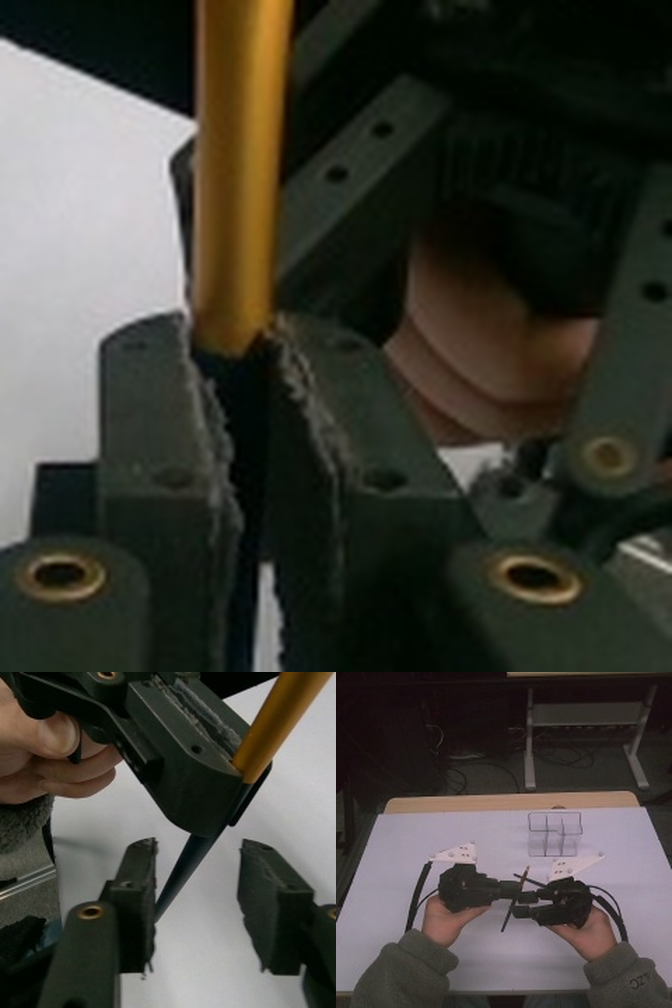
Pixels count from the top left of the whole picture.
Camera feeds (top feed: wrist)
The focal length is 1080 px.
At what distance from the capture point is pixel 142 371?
0.091 metres

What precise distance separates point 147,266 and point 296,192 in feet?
0.843

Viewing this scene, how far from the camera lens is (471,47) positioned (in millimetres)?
165

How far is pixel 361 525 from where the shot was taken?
7.6cm

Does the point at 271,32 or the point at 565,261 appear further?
the point at 565,261

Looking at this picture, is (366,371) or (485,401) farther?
(485,401)

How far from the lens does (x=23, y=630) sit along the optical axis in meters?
0.062

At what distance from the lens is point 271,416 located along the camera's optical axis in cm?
9.3

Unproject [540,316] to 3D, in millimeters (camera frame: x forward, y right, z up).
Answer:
(194, 34, 3)

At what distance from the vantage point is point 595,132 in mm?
161

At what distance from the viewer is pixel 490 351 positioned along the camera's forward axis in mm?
193

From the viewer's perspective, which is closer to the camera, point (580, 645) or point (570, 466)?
point (580, 645)

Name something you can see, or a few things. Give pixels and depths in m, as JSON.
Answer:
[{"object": "gold-ferruled brush", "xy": [242, 117], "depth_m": 0.085}]

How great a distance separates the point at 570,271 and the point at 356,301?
0.126 feet

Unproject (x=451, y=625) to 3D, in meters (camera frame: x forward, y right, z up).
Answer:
(0.069, 0.007, -0.018)

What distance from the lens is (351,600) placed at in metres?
0.077

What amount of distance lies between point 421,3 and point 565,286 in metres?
0.053

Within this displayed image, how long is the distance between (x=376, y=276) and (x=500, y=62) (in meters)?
0.038
